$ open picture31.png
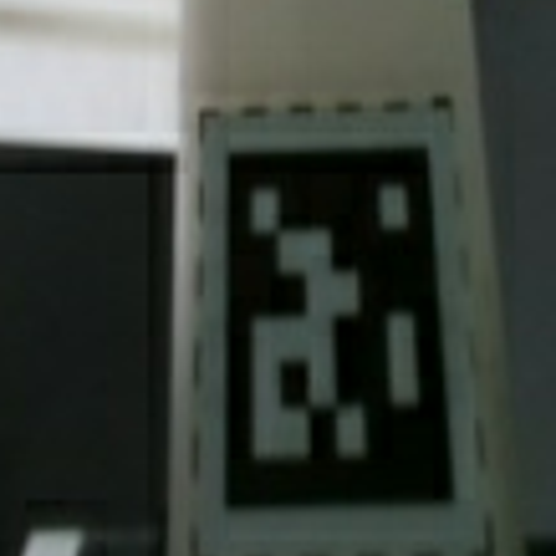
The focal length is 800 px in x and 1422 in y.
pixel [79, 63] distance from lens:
19.2cm.
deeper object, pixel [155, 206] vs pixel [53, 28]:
Pixel [155, 206].
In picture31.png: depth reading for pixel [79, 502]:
34.2cm.
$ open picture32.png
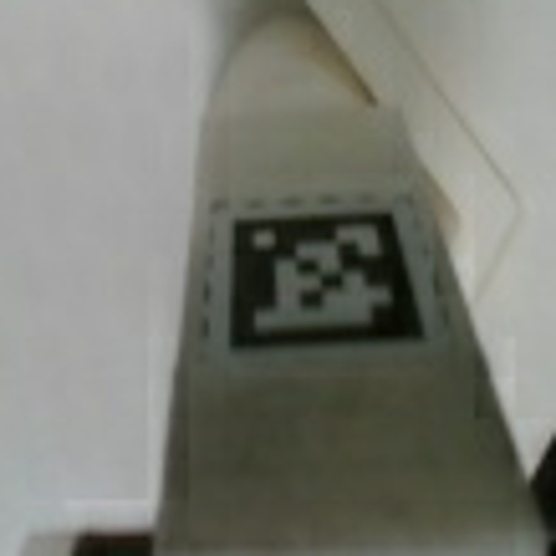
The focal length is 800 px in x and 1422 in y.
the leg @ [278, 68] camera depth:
14.0cm.
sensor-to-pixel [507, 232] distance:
13.3cm.
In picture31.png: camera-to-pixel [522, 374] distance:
31.9cm.
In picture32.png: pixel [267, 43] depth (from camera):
14.4cm.
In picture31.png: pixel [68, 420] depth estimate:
31.4cm.
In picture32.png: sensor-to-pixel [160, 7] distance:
14.7cm.
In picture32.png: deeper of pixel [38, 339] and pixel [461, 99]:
Pixel [38, 339].
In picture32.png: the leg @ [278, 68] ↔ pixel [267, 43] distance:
0.6cm.
